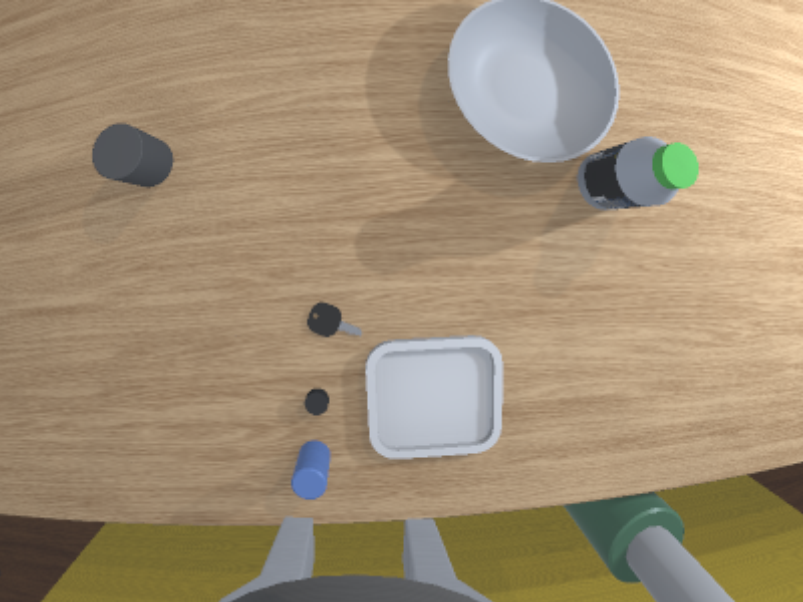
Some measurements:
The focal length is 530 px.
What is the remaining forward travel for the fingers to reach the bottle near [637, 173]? Approximately 20.5 cm.
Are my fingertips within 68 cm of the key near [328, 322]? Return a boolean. True
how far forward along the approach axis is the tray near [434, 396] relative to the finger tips Approximately 29.3 cm.
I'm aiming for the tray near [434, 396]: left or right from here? Right.
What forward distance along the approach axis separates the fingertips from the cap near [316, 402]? Approximately 28.2 cm.
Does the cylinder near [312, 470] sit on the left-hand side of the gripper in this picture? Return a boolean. True
